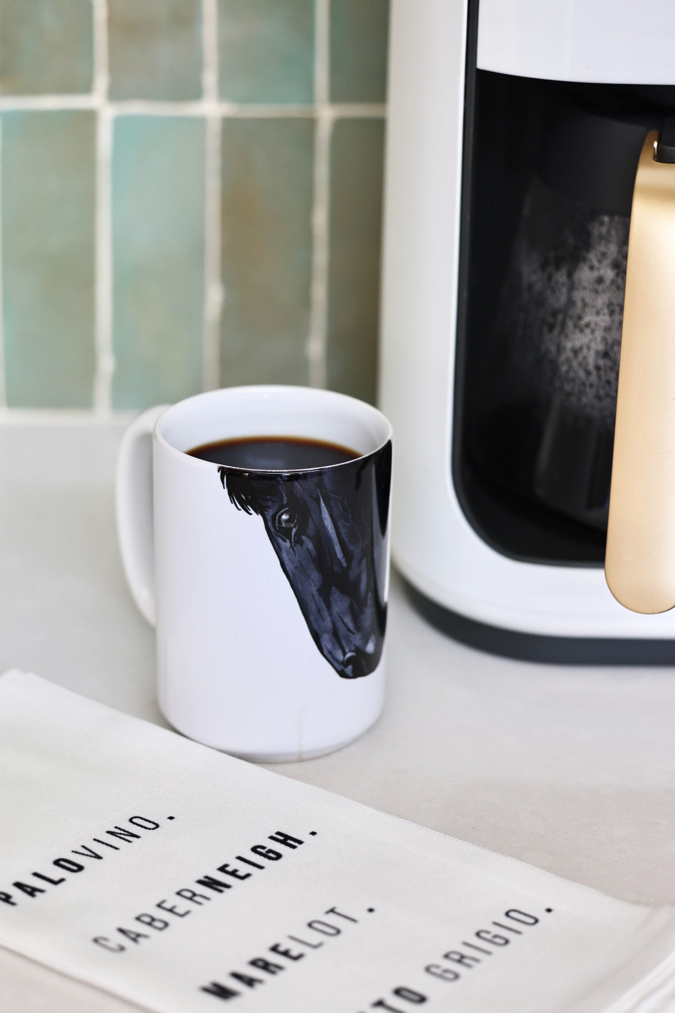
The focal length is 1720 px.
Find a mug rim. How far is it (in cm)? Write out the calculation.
Pixel: (272, 390)
Edge pixels: (155, 424), (390, 422)
Span in pixels = sqrt((390 - 155)**2 + (424 - 422)**2) = 235 px
Real span ~ 8.5 cm
Depth = focal length * real span / span in pixels = 1720 * 8.5 / 235 = 62.2 cm
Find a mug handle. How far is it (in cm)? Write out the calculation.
Pixel: (138, 510)
Edge pixels: (138, 416), (152, 625)
Span in pixels = sqrt((152 - 138)**2 + (625 - 416)**2) = 209 px
Real span ~ 7.7 cm
Depth = focal length * real span / span in pixels = 1720 * 7.7 / 209 = 63.4 cm
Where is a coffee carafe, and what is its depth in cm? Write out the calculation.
Pixel: (563, 315)
Edge pixels: (538, 500), (590, 102)
Span in pixels = sqrt((590 - 538)**2 + (500 - 102)**2) = 401 px
Real span ~ 14.9 cm
Depth = focal length * real span / span in pixels = 1720 * 14.9 / 401 = 63.9 cm
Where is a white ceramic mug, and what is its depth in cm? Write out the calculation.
Pixel: (262, 568)
Edge pixels: (238, 389), (286, 757)
Span in pixels = sqrt((286 - 238)**2 + (757 - 389)**2) = 371 px
Real span ~ 12.5 cm
Depth = focal length * real span / span in pixels = 1720 * 12.5 / 371 = 58.0 cm
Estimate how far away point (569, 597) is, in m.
0.628
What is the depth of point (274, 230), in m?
0.797
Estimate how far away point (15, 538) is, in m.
0.735
